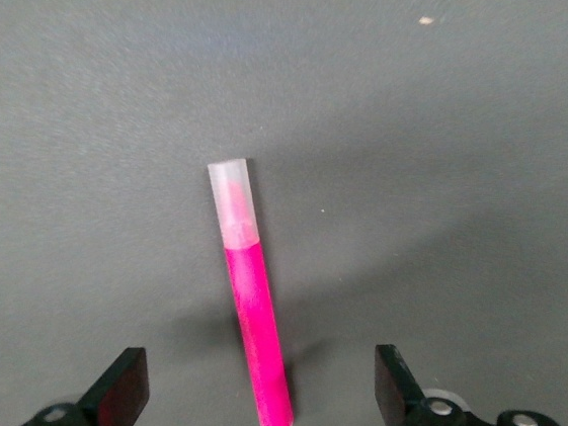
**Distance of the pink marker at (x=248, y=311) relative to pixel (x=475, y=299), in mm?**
107 mm

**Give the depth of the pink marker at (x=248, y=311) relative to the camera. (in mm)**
169 mm

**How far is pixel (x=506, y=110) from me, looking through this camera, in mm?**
166 mm

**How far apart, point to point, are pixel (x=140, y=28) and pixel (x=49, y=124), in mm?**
54 mm

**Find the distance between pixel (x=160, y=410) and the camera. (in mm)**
189 mm

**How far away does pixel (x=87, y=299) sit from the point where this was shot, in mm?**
176 mm

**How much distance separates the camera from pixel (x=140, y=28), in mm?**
154 mm

